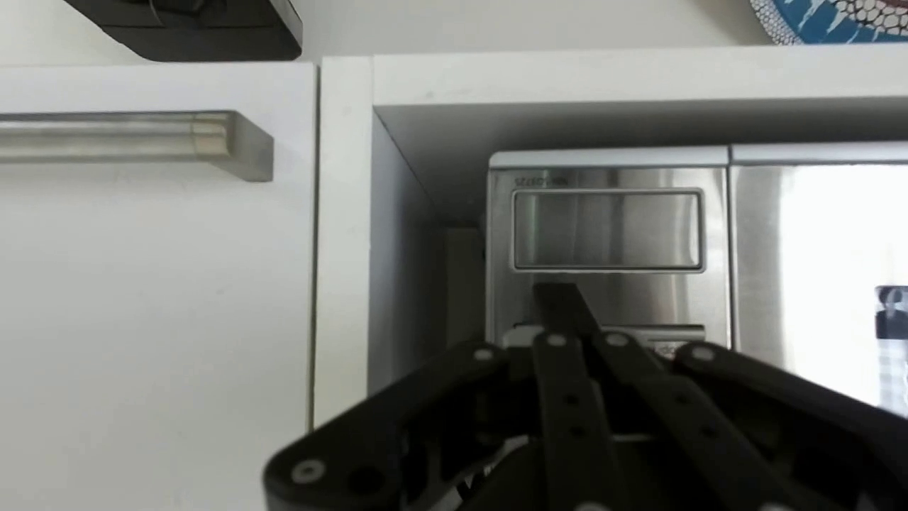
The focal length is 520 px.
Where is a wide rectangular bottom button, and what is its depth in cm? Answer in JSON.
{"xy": [607, 230], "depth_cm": 19.1}
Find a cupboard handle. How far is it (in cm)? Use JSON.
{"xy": [118, 137], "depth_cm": 15.7}
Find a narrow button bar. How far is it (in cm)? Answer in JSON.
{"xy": [656, 332], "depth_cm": 18.8}
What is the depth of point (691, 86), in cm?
18.3
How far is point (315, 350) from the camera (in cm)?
18.7
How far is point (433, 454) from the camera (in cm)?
10.6
